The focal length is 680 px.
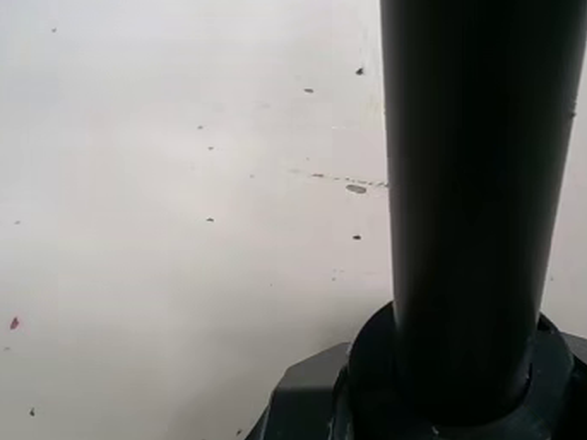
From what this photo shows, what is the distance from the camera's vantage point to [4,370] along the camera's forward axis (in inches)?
4.66

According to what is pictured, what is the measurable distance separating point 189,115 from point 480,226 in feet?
0.38

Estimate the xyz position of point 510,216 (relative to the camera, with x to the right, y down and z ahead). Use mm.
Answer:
(19, 0, 59)

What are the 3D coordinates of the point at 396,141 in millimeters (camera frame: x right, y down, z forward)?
(9, -7, 62)

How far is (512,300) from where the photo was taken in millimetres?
64

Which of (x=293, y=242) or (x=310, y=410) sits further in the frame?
(x=293, y=242)

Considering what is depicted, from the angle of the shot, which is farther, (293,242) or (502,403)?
(293,242)

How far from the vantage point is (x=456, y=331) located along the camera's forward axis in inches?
2.59

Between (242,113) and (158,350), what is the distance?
0.07m

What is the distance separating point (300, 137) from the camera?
15.4 centimetres

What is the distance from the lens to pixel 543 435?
7.0 centimetres

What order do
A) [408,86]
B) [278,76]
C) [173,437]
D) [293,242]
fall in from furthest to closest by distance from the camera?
[278,76]
[293,242]
[173,437]
[408,86]

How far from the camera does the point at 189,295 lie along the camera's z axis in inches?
4.91

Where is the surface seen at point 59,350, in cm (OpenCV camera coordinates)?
(-4.0, 2.2, 12.0)

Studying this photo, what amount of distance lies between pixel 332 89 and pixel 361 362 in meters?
0.10

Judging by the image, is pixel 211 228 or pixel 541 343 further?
pixel 211 228

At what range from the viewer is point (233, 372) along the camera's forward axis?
0.366 feet

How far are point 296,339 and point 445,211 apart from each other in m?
0.06

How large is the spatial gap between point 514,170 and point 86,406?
0.08 metres

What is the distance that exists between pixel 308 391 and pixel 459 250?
25 mm

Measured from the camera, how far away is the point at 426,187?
6.0 cm

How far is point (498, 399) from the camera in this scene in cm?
7.0

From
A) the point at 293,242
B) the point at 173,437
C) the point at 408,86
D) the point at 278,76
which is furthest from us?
the point at 278,76
